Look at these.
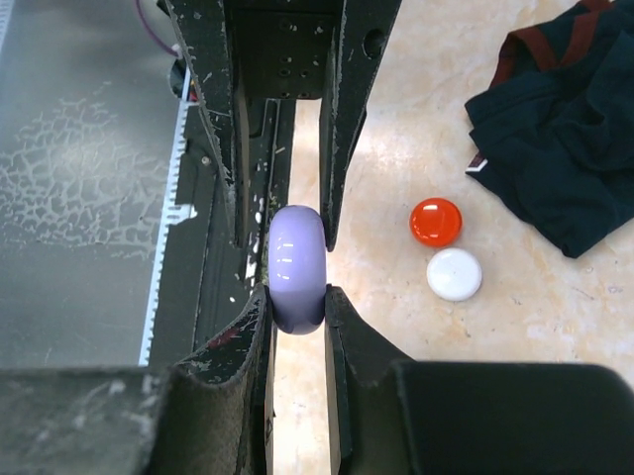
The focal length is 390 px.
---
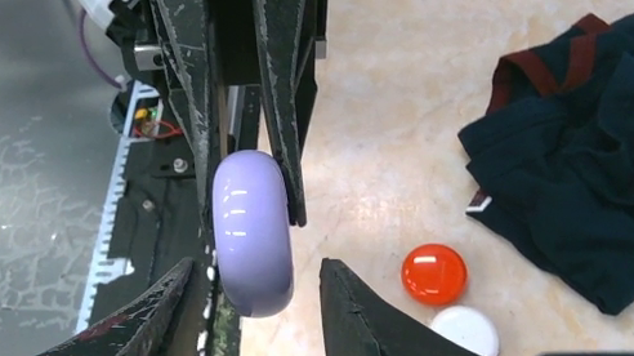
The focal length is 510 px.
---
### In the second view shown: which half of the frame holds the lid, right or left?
right

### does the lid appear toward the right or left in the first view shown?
right

